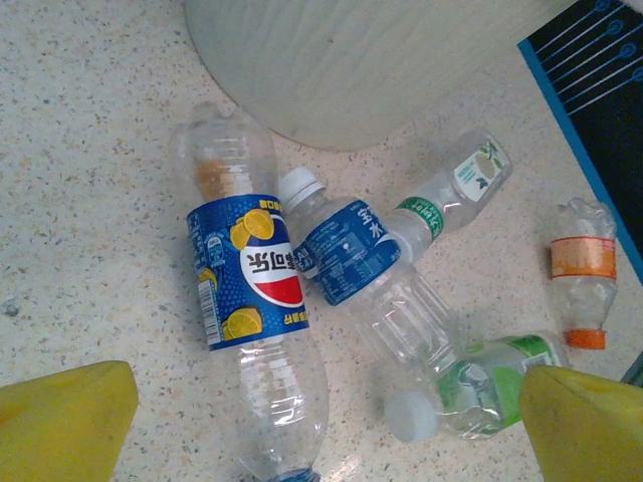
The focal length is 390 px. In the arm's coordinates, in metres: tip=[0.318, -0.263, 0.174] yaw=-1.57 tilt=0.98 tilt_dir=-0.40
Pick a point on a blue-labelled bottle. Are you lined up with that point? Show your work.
Blue-labelled bottle: at (273, 402)
Where the gripper would land if lowered vertically: (186, 393)
Error right in the picture ≈ 0.035 m
Error up in the picture ≈ -0.004 m
Picture right, in the arm's axes = (cos(yaw), sin(yaw)) = (cos(-1.57), sin(-1.57)) = (0.001, -1.000)
Picture up, in the arm's axes = (-sin(yaw), cos(yaw)) = (1.000, 0.001)
Move = error right × picture right + error up × picture up = 0.035 × (0.001, -1.000) + (-0.004) × (1.000, 0.001) = (-0.004, -0.035) m
Target = tip + move = (0.318, -0.263) + (-0.004, -0.035) = (0.314, -0.298) m
Length of the move = √((-0.004)² + (-0.035)²) = 0.035 m
Lined up (within 0.02 m)? 0.035 ≥ 0.02, so no
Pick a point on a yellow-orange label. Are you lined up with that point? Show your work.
Yellow-orange label: at (581, 255)
Where the gripper would land if lowered vertically: (186, 393)
Error right in the picture ≈ 0.362 m
Error up in the picture ≈ 0.137 m
Picture right, in the arm's axes = (cos(yaw), sin(yaw)) = (cos(-1.57), sin(-1.57)) = (0.001, -1.000)
Picture up, in the arm's axes = (-sin(yaw), cos(yaw)) = (1.000, 0.001)
Move = error right × picture right + error up × picture up = 0.362 × (0.001, -1.000) + 0.137 × (1.000, 0.001) = (0.137, -0.362) m
Target = tip + move = (0.318, -0.263) + (0.137, -0.362) = (0.455, -0.625) m
Length of the move = √(0.137² + (-0.362)²) = 0.387 m
Lined up (within 0.02 m)? 0.387 ≥ 0.02, so no
